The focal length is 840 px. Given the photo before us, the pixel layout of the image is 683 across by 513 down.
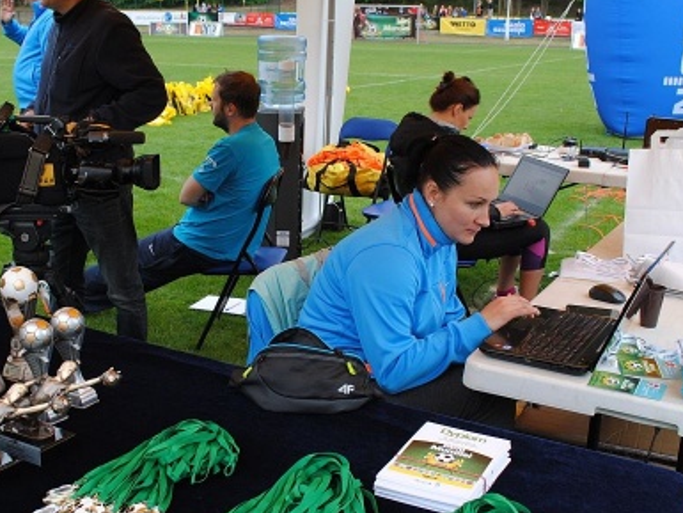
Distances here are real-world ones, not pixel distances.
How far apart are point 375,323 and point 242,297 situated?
2898mm

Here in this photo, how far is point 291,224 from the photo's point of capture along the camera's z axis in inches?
206

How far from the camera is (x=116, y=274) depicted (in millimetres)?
3285

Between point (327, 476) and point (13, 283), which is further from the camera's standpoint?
point (13, 283)

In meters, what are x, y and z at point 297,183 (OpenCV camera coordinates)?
(-0.27, -0.45, 5.15)

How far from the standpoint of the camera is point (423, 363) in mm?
2020

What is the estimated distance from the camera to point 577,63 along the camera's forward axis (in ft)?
72.2

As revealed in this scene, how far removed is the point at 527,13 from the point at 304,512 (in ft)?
132

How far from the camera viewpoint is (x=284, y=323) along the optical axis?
87.4 inches

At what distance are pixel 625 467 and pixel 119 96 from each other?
2484 millimetres

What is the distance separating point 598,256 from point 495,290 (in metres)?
1.65

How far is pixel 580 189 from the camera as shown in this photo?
7.87 metres

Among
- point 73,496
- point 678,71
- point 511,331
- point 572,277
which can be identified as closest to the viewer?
point 73,496

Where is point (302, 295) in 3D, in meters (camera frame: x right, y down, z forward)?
(-0.11, 0.11, 2.26)

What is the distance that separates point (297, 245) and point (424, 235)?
3.15m

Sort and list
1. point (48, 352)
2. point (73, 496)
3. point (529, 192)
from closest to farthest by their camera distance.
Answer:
point (73, 496)
point (48, 352)
point (529, 192)

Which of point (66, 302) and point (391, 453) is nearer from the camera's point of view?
point (391, 453)

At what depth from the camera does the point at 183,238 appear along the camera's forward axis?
3767 mm

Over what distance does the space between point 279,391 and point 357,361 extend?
0.55 feet

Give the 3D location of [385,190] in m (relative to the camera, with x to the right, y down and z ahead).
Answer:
(0.27, -0.40, 5.16)

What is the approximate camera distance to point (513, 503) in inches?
48.4

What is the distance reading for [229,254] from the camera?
3.80 metres

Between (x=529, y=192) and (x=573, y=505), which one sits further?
(x=529, y=192)
